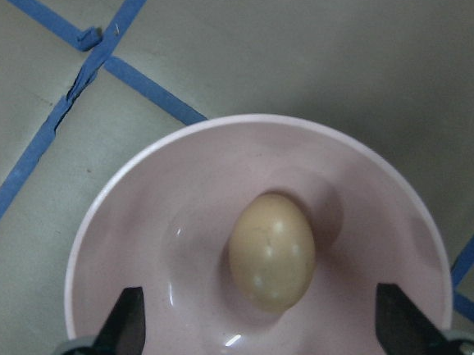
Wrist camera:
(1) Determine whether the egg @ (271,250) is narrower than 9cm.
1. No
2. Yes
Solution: 2. Yes
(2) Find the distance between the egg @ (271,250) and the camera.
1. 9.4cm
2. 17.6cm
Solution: 2. 17.6cm
